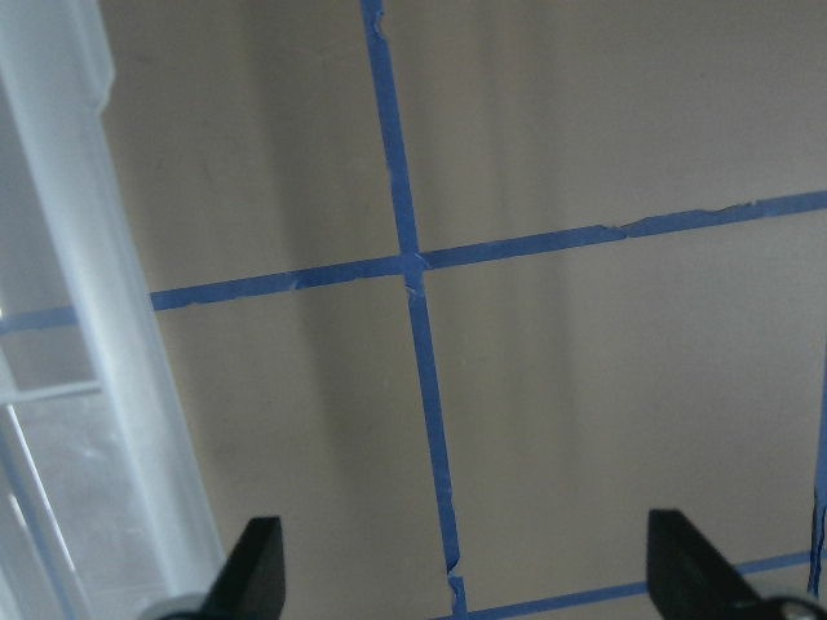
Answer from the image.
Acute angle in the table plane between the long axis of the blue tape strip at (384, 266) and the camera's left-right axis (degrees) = 8
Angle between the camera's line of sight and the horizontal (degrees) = 72
